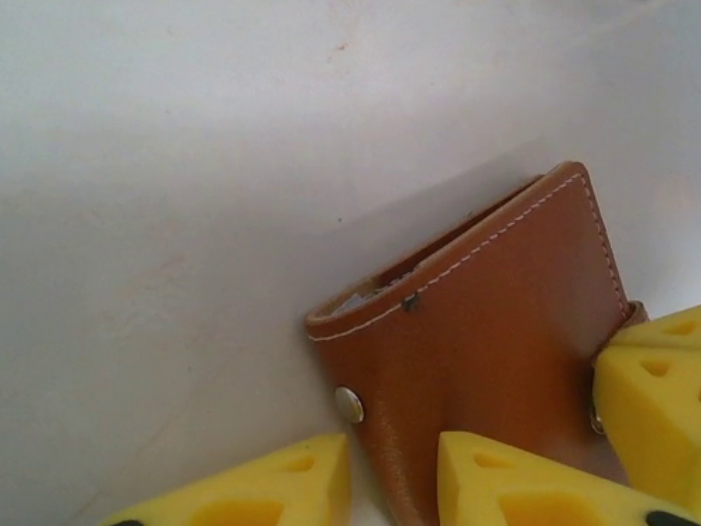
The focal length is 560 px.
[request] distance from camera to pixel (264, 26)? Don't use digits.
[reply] ninety-six millimetres
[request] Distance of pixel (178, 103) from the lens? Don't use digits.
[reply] eighty-eight millimetres
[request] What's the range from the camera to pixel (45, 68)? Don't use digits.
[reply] seventy-eight millimetres
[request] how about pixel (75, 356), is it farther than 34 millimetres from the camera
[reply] yes
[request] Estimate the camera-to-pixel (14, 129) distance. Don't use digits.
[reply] seventy-six millimetres
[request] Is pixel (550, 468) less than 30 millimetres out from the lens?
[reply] no
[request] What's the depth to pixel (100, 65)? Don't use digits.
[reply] eighty-two millimetres
